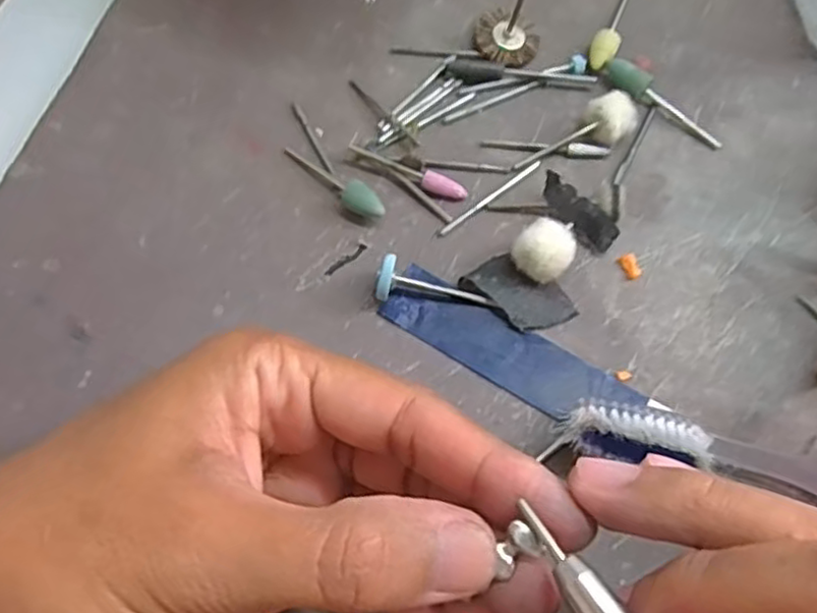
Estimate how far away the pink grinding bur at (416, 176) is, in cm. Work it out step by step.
Edges: (351, 143), (465, 200)
Real size ≈ 4.4 cm
Apparent size = √((465 − 351)² + (200 − 143)²) = 127 px
Focal length ≈ 700 px
Depth = focal length × real size / apparent size = 700 × 4.4 / 127 = 24.3 cm
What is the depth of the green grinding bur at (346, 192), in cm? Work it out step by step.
Edges: (289, 148), (364, 220)
Real size ≈ 3.5 cm
Apparent size = √((364 − 289)² + (220 − 148)²) = 104 px
Depth = focal length × real size / apparent size = 700 × 3.5 / 104 = 23.6 cm
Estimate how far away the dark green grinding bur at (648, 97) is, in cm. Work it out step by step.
Edges: (601, 72), (721, 145)
Real size ≈ 5.0 cm
Apparent size = √((721 − 601)² + (145 − 72)²) = 140 px
Depth = focal length × real size / apparent size = 700 × 5.0 / 140 = 25.0 cm
